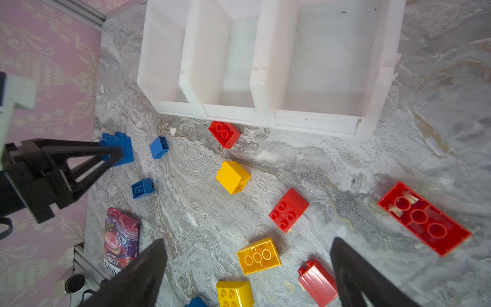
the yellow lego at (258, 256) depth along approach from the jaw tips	97 millimetres
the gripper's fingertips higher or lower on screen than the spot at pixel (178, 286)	higher
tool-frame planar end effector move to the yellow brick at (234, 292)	18 millimetres to the left, 219 millimetres down
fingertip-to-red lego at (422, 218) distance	191 millimetres
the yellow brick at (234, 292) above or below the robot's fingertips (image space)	below
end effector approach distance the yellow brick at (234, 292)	84 millimetres
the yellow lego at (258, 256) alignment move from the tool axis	18 millimetres to the right, 156 millimetres down
